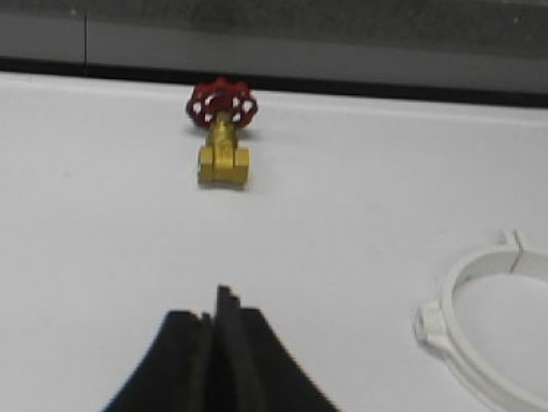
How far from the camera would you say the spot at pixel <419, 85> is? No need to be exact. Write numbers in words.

Sixty-one centimetres.

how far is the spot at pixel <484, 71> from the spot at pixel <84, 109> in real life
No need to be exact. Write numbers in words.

Thirty-two centimetres.

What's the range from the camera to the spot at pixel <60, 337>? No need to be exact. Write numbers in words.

Thirty-nine centimetres.

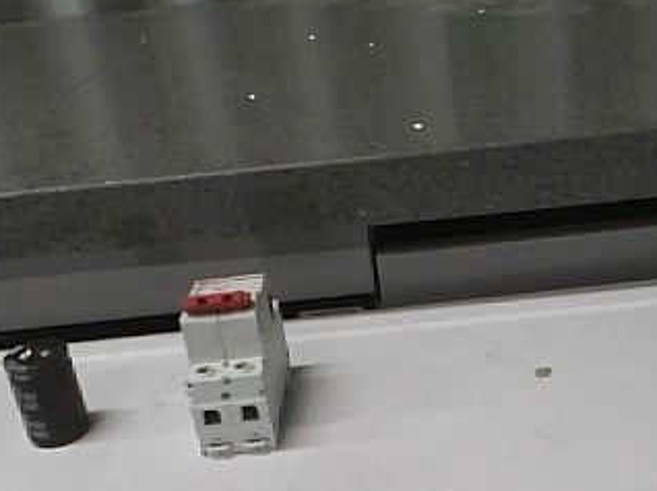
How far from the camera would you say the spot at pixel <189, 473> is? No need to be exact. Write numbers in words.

Forty-seven centimetres.

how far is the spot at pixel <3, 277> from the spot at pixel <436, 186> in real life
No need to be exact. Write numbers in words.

Twenty-five centimetres.

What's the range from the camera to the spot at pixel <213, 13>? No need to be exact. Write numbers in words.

One hundred four centimetres.

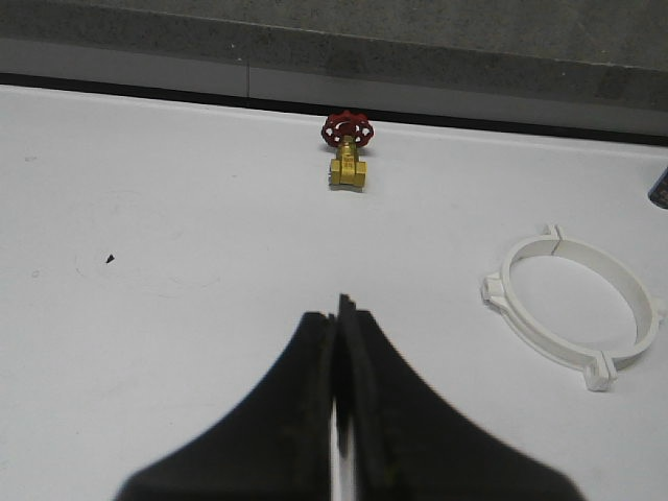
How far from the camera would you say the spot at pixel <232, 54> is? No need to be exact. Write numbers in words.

Fifty-three centimetres.

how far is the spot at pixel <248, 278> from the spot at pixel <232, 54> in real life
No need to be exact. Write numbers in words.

Twenty-five centimetres.

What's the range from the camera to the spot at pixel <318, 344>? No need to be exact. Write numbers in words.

Eleven centimetres.

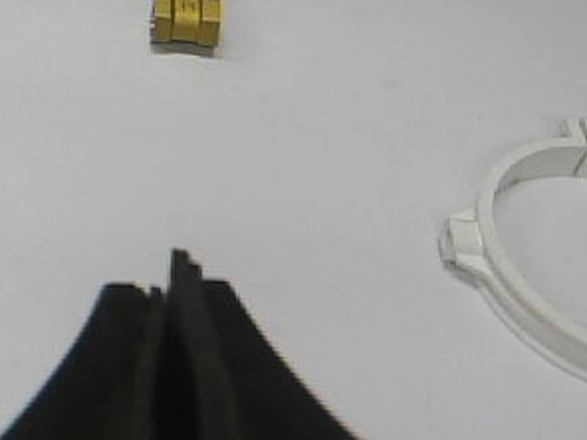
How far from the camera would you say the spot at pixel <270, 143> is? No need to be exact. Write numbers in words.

Forty-six centimetres.

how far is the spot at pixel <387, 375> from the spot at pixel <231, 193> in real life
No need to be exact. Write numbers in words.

Ten centimetres.

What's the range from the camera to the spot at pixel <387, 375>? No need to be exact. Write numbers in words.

Thirty-nine centimetres.

